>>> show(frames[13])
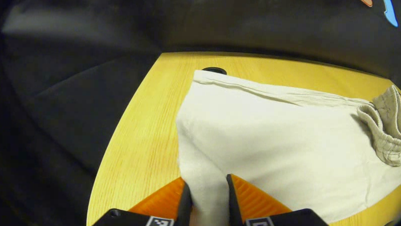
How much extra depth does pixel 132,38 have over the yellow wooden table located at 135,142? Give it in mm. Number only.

133

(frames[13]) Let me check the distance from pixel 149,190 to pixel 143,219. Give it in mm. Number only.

98

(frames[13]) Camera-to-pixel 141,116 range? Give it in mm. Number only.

246

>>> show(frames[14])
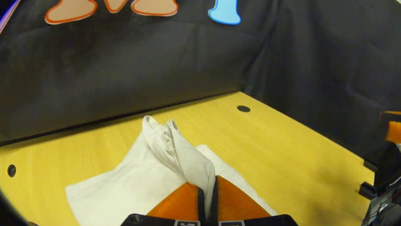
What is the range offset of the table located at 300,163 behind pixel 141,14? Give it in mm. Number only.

56

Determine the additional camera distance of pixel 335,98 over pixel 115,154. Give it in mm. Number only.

157

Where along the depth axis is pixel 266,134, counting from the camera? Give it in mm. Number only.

460

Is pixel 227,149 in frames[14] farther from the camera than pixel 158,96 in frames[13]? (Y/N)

Y

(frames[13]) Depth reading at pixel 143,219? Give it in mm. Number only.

68

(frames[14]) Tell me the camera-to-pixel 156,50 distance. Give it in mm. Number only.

370

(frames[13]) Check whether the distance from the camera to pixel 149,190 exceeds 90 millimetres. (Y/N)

Y

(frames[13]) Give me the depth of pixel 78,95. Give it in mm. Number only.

338

